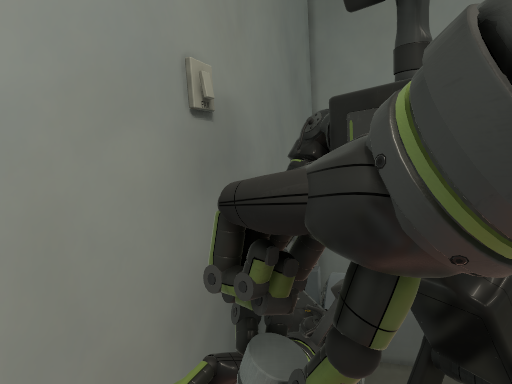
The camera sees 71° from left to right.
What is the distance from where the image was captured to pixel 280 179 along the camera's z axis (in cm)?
12.8

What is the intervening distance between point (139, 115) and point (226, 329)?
1.601ft

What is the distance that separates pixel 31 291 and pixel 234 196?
0.933 feet

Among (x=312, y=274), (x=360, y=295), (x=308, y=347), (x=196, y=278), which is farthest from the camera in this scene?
(x=312, y=274)

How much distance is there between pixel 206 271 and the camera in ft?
0.569

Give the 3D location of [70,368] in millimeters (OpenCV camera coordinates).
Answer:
(-193, 184, 373)

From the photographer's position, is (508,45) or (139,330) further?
(139,330)

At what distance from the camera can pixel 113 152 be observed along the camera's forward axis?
0.441 metres

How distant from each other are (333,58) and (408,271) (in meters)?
1.867

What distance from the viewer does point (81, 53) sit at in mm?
396

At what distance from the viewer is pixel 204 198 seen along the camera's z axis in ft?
2.212

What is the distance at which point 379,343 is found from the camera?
0.139 metres

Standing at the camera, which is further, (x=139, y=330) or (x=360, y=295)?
(x=139, y=330)

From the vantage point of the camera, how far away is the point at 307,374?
0.157m

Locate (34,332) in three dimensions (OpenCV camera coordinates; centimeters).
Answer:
(-20.7, 13.1, 33.5)

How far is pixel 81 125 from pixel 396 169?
387 mm

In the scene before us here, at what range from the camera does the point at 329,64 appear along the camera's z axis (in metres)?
1.815

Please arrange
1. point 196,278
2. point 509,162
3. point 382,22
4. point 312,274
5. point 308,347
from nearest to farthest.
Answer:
1. point 509,162
2. point 308,347
3. point 196,278
4. point 312,274
5. point 382,22

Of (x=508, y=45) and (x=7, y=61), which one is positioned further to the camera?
(x=7, y=61)

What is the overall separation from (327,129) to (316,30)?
1306 millimetres

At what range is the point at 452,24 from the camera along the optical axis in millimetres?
82

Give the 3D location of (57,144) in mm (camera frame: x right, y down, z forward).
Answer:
(-201, -48, 364)

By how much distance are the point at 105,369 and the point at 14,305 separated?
0.154 meters
